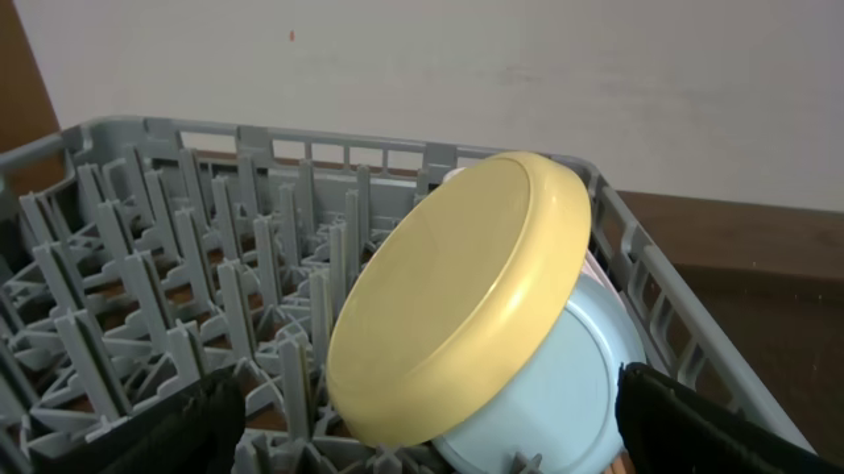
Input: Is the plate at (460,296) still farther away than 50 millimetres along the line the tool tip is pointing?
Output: Yes.
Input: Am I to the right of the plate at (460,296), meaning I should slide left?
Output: No.
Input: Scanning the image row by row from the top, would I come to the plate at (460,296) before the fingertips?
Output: Yes.
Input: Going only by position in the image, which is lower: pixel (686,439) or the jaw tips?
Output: Pixel (686,439).
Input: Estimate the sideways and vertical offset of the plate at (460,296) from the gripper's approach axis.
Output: Right: 16 millimetres and down: 30 millimetres.
